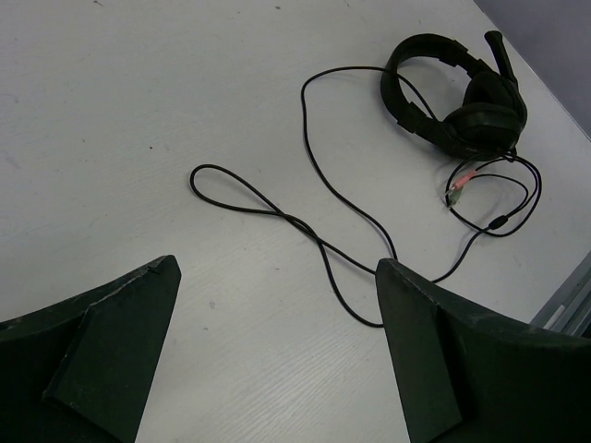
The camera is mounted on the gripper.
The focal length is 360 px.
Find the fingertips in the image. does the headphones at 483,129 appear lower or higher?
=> In the image, the headphones at 483,129 appears higher than the fingertips.
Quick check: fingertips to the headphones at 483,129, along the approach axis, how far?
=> Looks like 26.0 cm.
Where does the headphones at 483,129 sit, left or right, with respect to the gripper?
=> The headphones at 483,129? right.
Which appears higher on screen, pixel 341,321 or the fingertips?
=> In the picture, the fingertips appear higher than pixel 341,321.
